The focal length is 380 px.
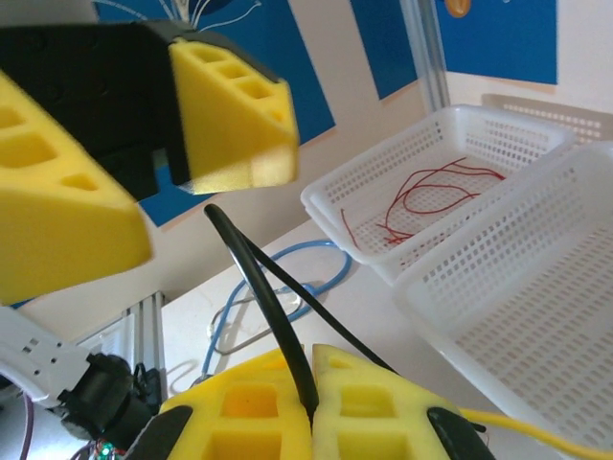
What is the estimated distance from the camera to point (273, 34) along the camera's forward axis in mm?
658

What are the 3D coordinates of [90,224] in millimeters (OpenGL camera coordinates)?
(-42, 1, -73)

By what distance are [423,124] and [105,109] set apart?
638mm

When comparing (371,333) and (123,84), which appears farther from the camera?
(371,333)

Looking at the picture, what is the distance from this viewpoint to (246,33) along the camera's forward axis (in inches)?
25.30

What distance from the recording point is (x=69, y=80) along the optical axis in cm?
12.6

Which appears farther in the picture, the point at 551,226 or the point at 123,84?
the point at 551,226

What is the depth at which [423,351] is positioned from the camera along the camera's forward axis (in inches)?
18.11

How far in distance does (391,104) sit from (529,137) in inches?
12.18

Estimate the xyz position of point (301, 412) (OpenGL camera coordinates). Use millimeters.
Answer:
(-1, -31, -63)

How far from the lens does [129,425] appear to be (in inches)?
18.72

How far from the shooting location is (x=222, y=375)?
0.249 ft

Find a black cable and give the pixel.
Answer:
(257,278)

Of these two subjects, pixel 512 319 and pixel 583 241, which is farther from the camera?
pixel 583 241

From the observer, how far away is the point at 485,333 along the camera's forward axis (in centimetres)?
43.9

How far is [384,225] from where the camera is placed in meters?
0.660

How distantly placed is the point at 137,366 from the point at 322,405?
0.640 metres

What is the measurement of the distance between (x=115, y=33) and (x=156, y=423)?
0.423 ft
